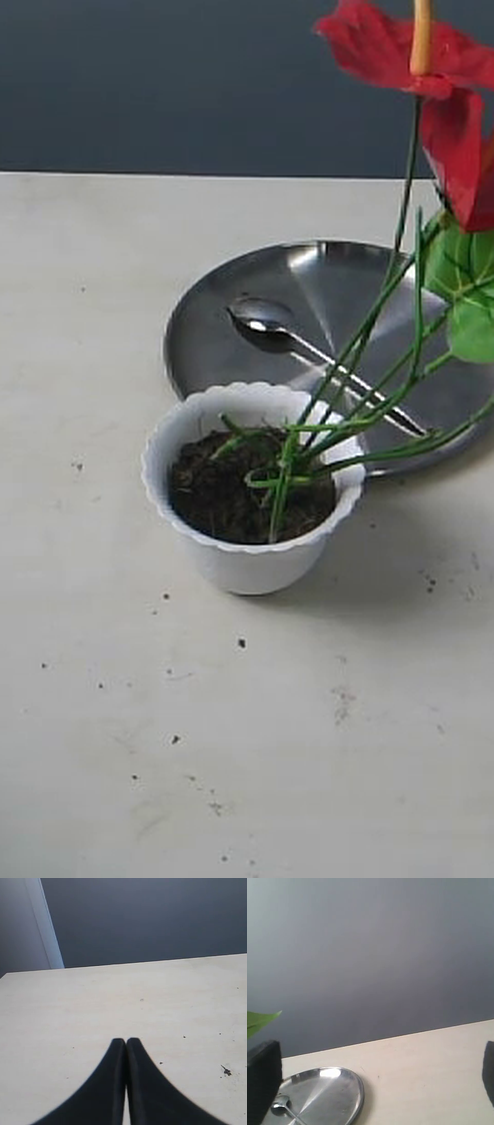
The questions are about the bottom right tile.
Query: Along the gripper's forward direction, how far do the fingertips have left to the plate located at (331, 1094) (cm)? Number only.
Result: 31
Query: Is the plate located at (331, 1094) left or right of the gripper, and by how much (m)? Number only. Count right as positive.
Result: -0.10
